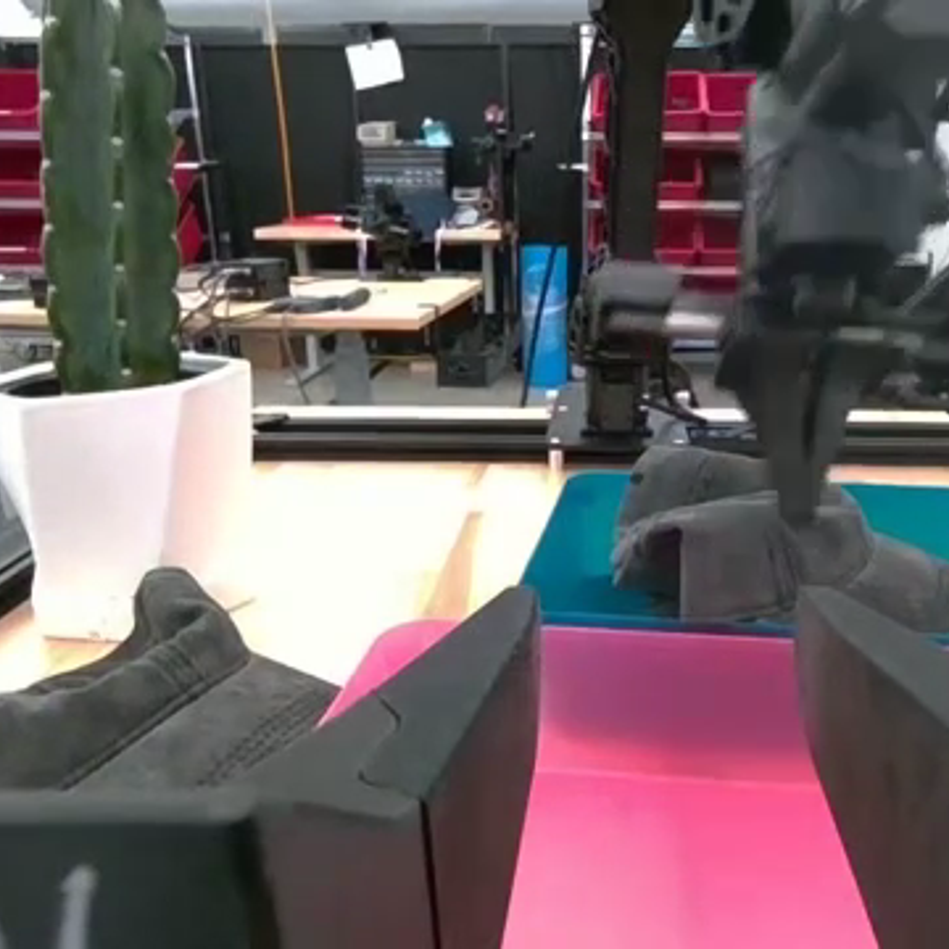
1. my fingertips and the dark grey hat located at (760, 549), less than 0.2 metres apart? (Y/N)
N
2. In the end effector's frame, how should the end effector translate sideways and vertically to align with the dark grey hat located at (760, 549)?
right by 0.061 metres / down by 0.098 metres
